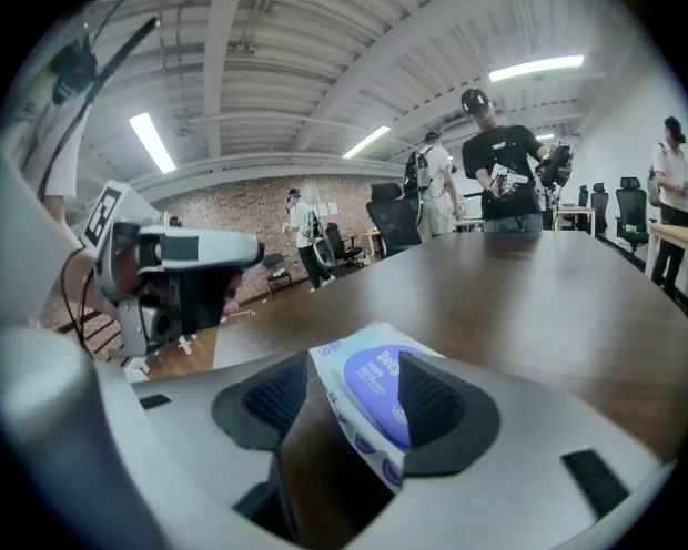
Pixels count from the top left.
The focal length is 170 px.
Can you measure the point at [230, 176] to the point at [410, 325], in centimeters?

384.6 cm

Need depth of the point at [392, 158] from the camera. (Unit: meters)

4.352 m

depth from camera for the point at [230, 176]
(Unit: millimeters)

2603 mm

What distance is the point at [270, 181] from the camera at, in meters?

3.118 m

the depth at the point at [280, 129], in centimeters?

235.4 cm

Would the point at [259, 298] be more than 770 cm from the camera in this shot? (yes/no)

no

